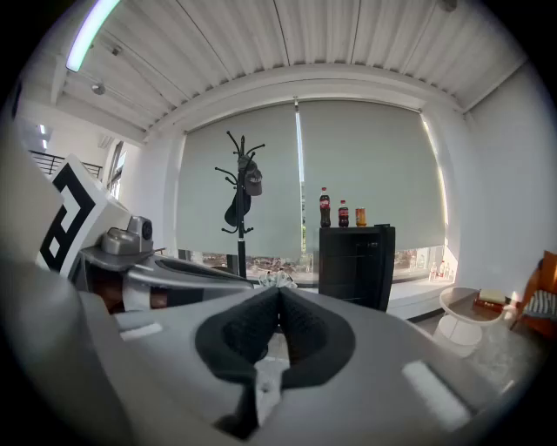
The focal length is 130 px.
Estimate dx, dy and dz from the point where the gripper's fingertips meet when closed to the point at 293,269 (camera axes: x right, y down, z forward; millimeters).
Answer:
(162, 476, 1273)

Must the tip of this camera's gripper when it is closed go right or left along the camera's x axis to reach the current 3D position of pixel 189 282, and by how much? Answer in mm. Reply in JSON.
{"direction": "left", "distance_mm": 56}

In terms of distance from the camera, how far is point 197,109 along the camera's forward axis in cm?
136.4

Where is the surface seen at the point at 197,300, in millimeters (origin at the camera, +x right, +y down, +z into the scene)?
(-57, 56, 76)

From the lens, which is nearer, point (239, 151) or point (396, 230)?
point (239, 151)

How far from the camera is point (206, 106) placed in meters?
1.350

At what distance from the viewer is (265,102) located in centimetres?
133.8

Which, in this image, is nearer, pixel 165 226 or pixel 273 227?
pixel 273 227

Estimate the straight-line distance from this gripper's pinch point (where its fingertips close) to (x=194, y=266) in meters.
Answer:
0.080

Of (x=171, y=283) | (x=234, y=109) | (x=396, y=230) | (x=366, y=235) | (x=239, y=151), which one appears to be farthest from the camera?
(x=234, y=109)

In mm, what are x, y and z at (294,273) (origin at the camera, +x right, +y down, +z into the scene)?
(165, 568, 1376)

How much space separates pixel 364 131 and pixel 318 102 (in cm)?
66.0

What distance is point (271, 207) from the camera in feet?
4.371

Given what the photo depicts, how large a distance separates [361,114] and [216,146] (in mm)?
1861

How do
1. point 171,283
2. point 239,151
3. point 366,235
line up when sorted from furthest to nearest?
point 239,151 → point 366,235 → point 171,283

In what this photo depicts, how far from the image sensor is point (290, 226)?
1.288 m

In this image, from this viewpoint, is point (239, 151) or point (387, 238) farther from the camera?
point (239, 151)

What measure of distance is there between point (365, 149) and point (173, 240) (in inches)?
107.26

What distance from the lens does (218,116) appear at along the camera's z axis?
4.859 feet

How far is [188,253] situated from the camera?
1.667m

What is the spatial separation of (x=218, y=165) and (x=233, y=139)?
33.00 inches

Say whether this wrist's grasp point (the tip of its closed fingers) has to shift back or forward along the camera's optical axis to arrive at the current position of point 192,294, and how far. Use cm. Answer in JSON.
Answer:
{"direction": "back", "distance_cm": 3.2}

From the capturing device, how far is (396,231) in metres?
1.054

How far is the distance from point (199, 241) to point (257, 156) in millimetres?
1272

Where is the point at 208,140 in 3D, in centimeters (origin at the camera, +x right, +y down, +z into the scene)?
(-100.8, -114.2, 156.1)

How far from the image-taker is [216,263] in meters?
1.540

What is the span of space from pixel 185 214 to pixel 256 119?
61.98 inches
